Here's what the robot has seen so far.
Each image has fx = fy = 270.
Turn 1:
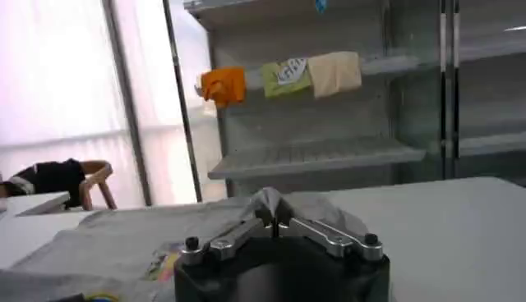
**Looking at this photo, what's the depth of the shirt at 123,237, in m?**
Approximately 0.51m.

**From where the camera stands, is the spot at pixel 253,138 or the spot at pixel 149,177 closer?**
The spot at pixel 253,138.

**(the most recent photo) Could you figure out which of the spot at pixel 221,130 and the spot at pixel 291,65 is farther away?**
The spot at pixel 221,130.

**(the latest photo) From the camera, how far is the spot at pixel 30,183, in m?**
Approximately 1.61m.

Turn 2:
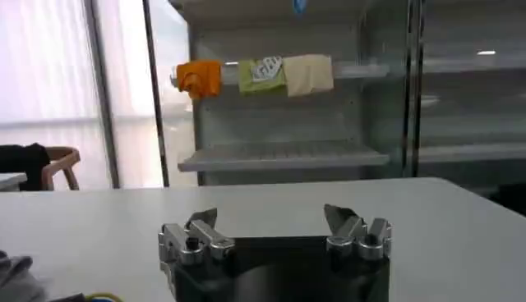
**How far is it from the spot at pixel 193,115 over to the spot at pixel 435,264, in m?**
Approximately 1.38m.

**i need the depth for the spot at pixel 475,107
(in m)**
Approximately 1.40m.

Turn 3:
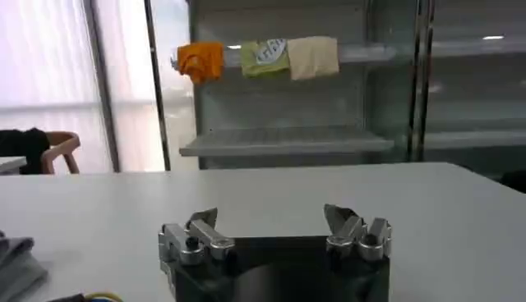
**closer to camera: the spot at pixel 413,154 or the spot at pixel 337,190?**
The spot at pixel 337,190.

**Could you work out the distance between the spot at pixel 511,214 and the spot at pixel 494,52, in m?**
Approximately 1.02m.

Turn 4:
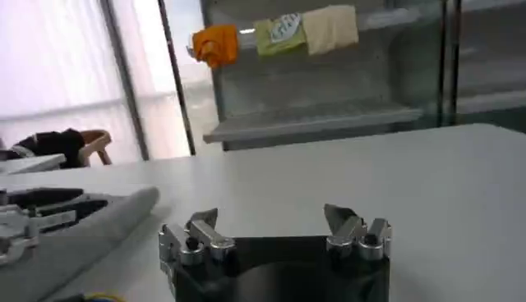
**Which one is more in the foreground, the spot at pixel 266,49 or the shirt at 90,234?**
The shirt at 90,234.

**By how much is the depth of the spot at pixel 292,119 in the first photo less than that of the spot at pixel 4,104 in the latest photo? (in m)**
0.53m.

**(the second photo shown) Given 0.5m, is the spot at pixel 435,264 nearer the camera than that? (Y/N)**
Y.

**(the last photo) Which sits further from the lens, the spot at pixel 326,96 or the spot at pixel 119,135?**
The spot at pixel 119,135.

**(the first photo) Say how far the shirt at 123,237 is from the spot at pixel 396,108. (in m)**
Approximately 1.32m.

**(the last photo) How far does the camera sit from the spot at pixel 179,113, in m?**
Approximately 1.84m.

